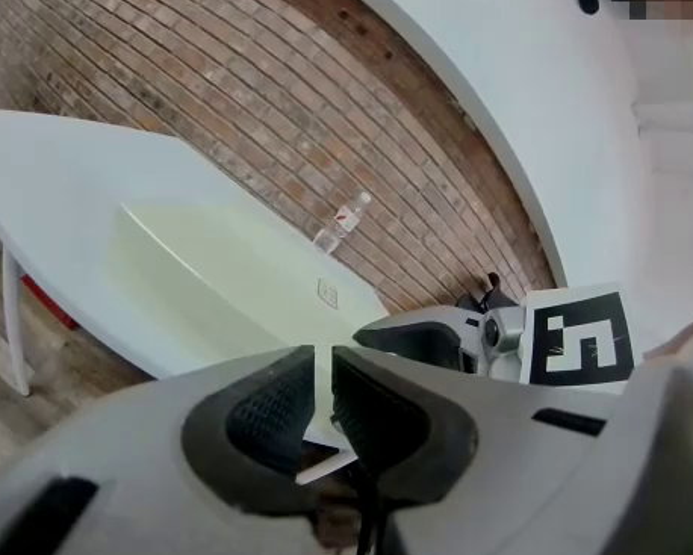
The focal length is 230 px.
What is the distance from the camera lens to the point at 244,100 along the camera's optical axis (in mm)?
483

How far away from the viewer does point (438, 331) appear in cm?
18.5

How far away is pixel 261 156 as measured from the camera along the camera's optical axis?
0.568 m

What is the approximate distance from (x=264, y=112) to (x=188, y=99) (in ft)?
0.777

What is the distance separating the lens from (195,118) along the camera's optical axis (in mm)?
469

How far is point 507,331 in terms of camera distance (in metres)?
0.127

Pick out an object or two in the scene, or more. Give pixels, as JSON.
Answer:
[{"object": "clear water bottle", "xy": [345, 220]}, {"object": "folder", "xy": [220, 268]}]

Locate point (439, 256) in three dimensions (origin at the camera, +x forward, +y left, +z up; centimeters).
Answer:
(86.4, -36.2, 7.5)

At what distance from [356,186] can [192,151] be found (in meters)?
0.505

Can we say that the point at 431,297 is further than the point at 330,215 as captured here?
Yes

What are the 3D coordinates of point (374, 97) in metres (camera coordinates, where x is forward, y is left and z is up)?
(0.559, -0.097, 0.538)

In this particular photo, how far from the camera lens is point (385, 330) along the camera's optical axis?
8.22 inches

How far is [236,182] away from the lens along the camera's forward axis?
583mm

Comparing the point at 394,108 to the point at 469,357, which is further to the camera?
the point at 394,108

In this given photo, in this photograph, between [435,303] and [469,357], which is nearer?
[469,357]

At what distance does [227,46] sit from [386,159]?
60.3cm

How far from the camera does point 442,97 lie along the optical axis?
59.7 cm

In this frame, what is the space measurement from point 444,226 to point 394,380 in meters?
0.835
